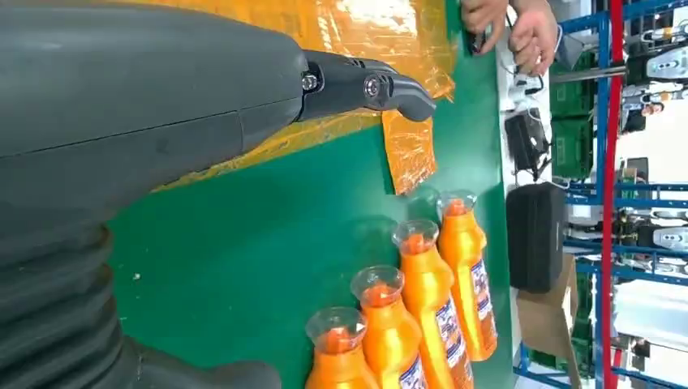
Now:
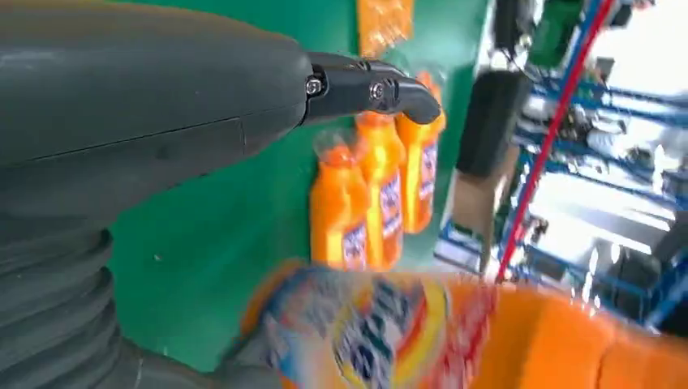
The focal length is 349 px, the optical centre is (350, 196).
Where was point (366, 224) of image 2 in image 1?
[424, 357]
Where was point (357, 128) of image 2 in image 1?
[403, 257]
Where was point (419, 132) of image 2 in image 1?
[462, 252]
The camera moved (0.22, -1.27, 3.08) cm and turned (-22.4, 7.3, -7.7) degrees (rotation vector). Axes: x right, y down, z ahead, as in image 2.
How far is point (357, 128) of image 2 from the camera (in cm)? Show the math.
Same point in image 1: (403, 257)
Lens distortion: small
Corrected for the turn = (403, 257) rotated by (22.4, -7.3, 7.7) degrees = (359, 123)
Parallax in y = 123 − 128 = -5 px, too small to triangulate
Estimated depth ≈ 41.7 cm
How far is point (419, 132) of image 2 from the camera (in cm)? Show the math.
Same point in image 1: (462, 252)
Lens distortion: small
Corrected for the turn = (462, 252) rotated by (22.4, -7.3, 7.7) degrees = (416, 126)
Parallax in y = 126 − 132 = -6 px, too small to triangulate
Estimated depth ≈ 49.0 cm
